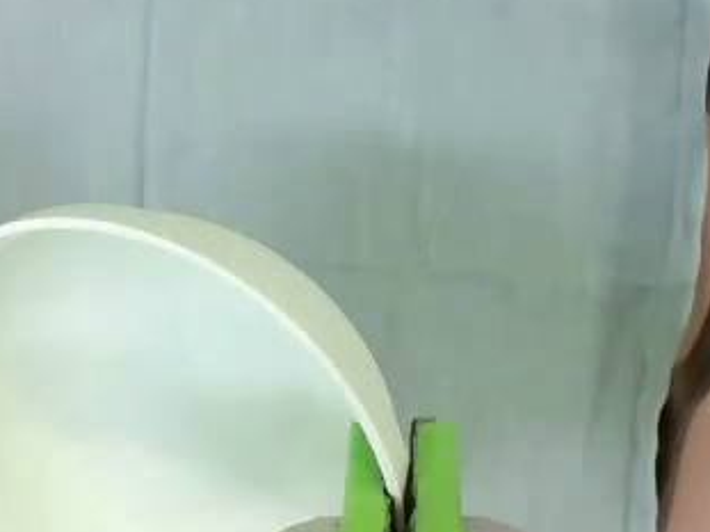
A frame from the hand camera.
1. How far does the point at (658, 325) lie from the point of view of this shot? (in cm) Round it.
roughly 26cm
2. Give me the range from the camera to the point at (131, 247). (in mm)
roughly 148mm
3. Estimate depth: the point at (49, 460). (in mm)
roughly 173mm
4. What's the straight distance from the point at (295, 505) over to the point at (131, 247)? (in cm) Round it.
roughly 6cm
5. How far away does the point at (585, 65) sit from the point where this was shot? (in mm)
roughly 258mm
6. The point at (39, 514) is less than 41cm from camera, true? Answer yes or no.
yes
